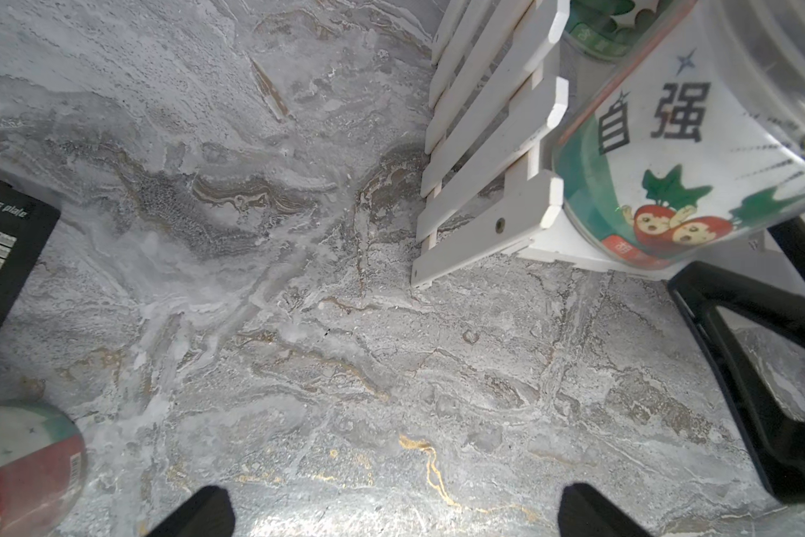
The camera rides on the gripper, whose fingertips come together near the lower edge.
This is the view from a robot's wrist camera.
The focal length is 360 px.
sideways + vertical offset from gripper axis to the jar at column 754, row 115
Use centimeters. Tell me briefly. Shift 10.6 centimeters right and 8.6 centimeters up.
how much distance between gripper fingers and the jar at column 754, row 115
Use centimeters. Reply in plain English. Straight-line range from the fingertips to the jar at column 754, row 115: 14.7 centimeters.
